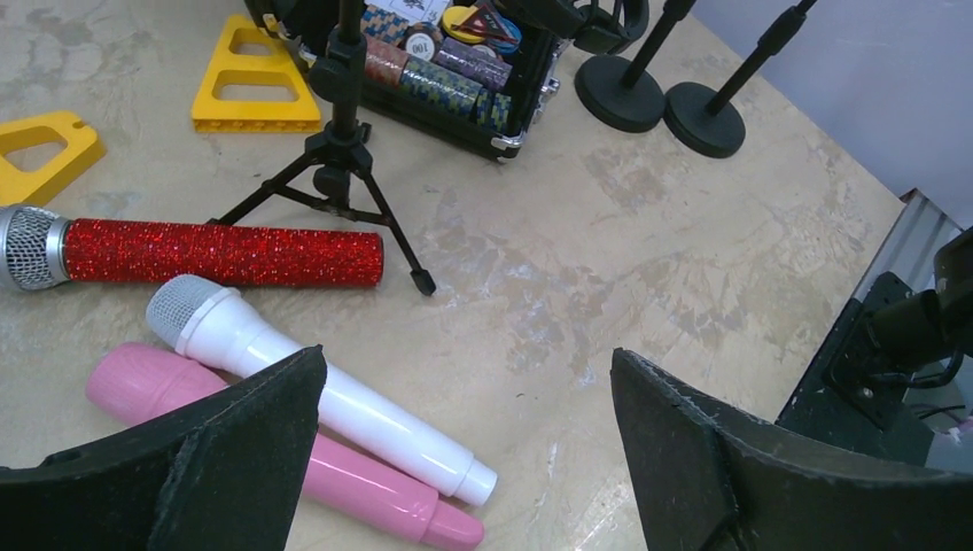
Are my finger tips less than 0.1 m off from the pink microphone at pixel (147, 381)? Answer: No.
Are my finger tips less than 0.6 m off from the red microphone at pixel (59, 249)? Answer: Yes.
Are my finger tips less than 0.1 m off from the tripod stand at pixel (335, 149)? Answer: No.
